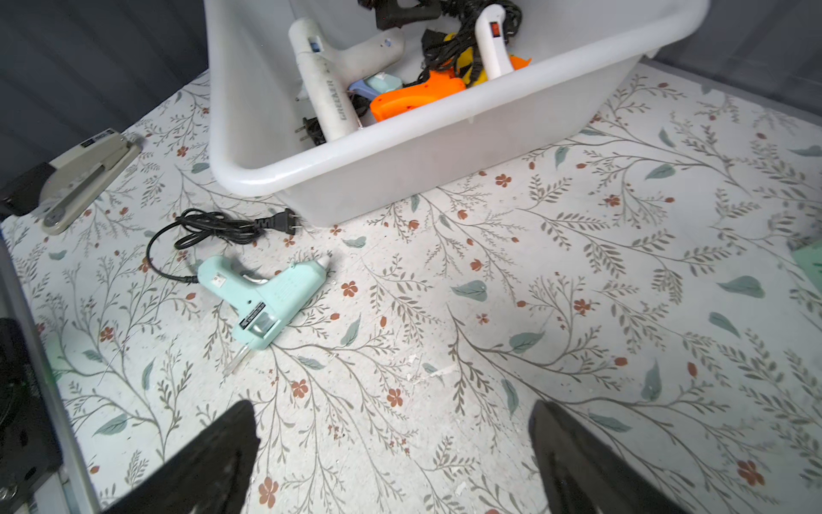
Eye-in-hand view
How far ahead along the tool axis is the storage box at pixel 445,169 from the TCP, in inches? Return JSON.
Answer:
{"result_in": 9.1}
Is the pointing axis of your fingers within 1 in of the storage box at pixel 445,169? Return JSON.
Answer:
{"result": false}
